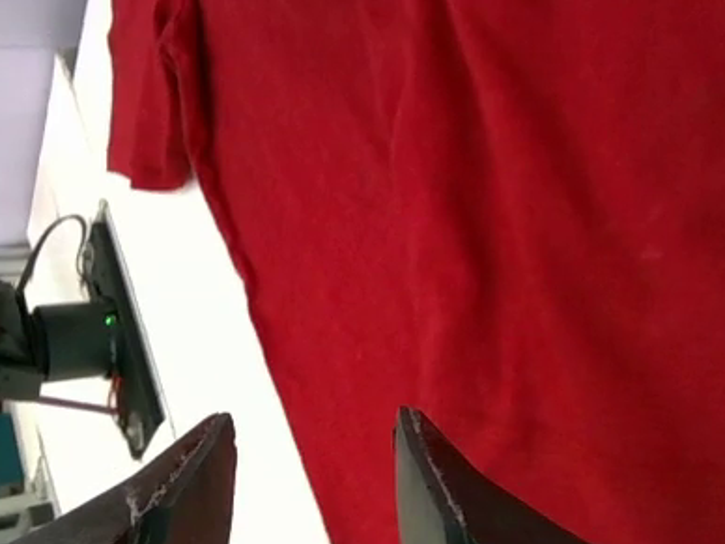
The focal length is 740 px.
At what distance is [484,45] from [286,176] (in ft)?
0.50

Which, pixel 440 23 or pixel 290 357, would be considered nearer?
pixel 440 23

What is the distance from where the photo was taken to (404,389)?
287 mm

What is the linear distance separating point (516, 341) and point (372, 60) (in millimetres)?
123

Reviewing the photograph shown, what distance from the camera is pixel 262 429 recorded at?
398 millimetres

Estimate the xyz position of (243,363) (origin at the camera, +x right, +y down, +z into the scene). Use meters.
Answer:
(-0.067, 0.052, 0.413)

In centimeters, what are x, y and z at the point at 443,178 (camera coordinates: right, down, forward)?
(2.6, -3.0, 24.5)

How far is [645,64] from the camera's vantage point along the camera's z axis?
0.19 meters

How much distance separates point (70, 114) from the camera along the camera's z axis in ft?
2.24

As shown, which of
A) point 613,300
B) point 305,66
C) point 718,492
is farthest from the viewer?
point 305,66

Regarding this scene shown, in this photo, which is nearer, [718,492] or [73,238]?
[718,492]

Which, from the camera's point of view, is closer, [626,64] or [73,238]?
[626,64]

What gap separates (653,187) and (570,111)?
0.108ft

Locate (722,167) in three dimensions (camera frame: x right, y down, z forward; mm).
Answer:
(82, -24, 171)

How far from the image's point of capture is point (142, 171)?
48.1 cm

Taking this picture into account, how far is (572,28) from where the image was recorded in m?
0.20

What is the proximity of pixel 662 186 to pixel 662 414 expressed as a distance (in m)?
0.06

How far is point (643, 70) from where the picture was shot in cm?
18.6

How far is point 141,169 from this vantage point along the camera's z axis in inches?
18.90

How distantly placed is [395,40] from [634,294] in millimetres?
131

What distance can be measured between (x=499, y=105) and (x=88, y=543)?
0.579ft

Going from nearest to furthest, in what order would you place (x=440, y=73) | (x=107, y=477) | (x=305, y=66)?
1. (x=440, y=73)
2. (x=305, y=66)
3. (x=107, y=477)

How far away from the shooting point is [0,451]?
196.4 cm
